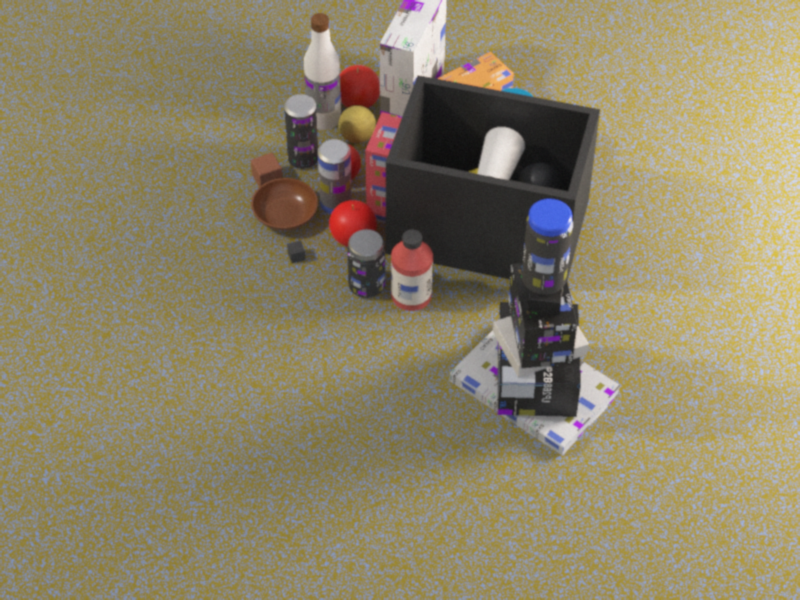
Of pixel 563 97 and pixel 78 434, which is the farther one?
pixel 563 97

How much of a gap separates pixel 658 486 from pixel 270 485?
0.577 metres

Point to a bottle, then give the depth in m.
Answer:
(411,272), 2.820 m

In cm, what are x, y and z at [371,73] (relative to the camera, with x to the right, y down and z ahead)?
(-4.9, -39.3, 313.8)

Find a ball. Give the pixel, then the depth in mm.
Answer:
[357,124], 3078 mm

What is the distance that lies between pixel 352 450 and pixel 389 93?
2.233ft

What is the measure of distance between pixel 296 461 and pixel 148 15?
1.027m

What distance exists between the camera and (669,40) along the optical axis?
3290mm

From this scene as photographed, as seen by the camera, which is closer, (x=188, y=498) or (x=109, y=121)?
(x=188, y=498)

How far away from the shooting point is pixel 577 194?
9.078 feet

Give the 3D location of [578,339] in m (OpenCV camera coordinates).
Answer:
(0.266, 0.059, 2.694)

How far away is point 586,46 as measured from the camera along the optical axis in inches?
129.12

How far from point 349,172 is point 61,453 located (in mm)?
658

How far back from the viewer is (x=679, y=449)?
2.731 meters

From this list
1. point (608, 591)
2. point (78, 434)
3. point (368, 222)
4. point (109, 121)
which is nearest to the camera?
point (608, 591)

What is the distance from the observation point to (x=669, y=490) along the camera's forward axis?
8.811 ft

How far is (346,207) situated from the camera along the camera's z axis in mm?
2940

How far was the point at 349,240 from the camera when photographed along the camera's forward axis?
9.339 ft

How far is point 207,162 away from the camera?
3.097 meters
